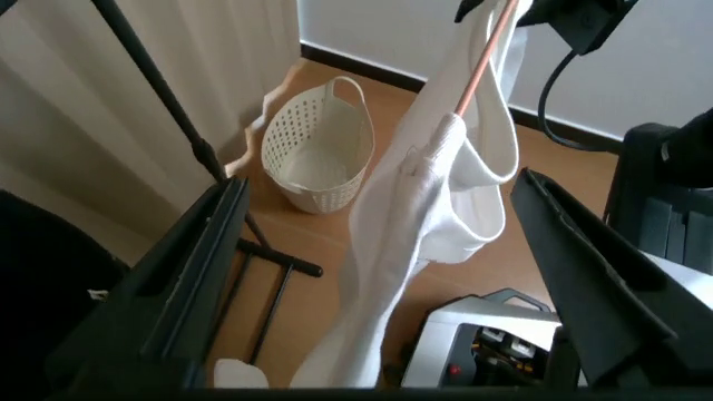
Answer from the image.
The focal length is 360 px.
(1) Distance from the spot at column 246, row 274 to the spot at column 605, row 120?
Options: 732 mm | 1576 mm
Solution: 1576 mm
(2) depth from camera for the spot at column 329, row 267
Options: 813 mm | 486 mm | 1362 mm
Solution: 1362 mm
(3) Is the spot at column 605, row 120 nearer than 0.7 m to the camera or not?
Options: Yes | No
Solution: No
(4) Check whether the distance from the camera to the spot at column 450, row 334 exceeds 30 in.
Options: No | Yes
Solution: Yes
